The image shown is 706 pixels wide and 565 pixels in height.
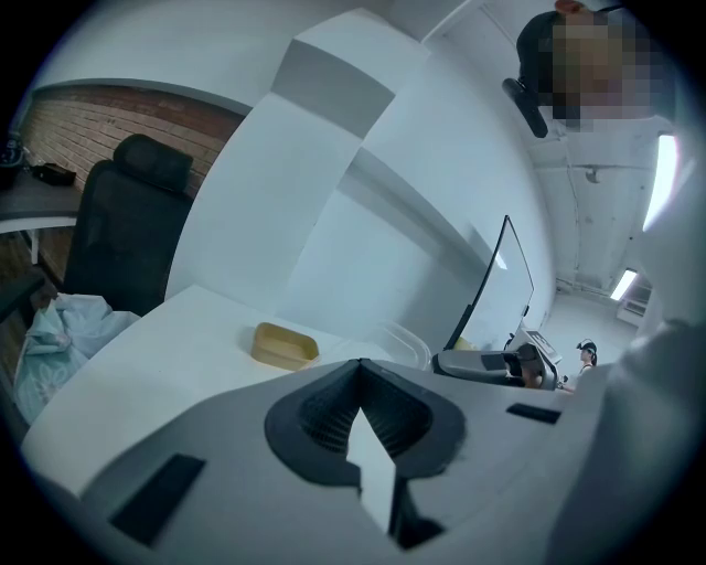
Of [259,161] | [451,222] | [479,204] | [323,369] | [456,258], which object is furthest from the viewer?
[456,258]

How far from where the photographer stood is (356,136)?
1.627 ft

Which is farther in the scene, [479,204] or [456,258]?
[456,258]

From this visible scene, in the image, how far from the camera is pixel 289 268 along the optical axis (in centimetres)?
53.1

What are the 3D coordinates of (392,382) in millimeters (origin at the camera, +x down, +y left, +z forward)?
(53, -19, 77)

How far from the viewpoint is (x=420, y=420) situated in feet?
0.185

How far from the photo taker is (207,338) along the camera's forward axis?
0.926 ft

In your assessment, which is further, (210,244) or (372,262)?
(372,262)

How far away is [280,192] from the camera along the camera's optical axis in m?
0.466

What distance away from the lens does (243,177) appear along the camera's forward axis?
16.32 inches

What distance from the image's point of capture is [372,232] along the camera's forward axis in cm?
79.9

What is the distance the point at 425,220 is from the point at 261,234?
83.5 centimetres

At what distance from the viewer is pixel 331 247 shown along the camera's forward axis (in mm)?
745

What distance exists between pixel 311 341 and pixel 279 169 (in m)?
0.540

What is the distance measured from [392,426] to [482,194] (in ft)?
4.122

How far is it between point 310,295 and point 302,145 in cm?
60.6

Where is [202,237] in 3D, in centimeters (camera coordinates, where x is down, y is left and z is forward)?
(-13.4, 48.8, 41.1)

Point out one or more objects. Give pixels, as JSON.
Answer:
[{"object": "clear tub", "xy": [394, 339]}]
